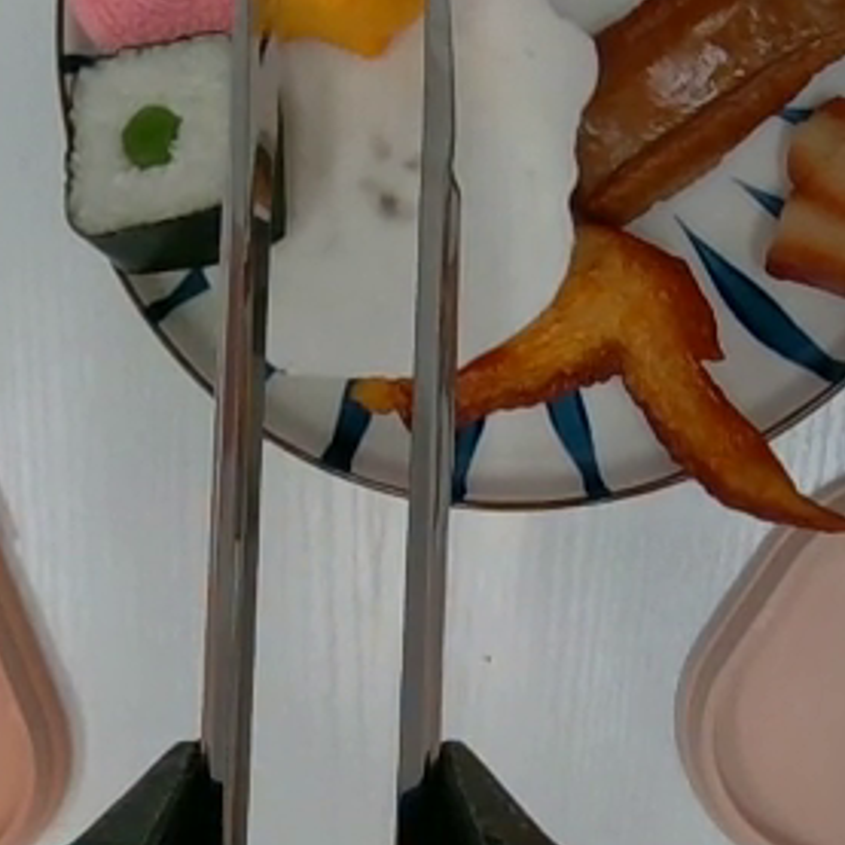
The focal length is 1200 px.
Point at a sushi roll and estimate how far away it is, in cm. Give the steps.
Location: (144, 108)
Opposite edges: (149, 47), (149, 273)
Size in the image = 273 - 47 = 226 px
True size: about 4.6 cm
Depth = focal length * true size / size in the image = 1200 * 4.6 / 226 = 24.4 cm
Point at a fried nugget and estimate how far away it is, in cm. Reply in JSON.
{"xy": [632, 318], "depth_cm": 24.3}
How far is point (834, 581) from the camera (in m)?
0.268
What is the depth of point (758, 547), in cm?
27.3
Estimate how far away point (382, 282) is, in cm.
25.0
